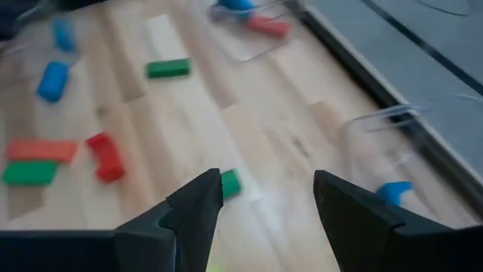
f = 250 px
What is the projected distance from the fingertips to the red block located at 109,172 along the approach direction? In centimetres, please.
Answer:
18.1 cm.
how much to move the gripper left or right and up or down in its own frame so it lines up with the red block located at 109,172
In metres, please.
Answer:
0.186 m to the left and 0.097 m down.
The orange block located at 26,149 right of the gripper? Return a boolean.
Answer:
False
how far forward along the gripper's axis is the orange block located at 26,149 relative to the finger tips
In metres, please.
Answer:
0.214 m.
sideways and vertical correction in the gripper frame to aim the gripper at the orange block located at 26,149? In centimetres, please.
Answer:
31.9 cm to the left and 8.0 cm down.
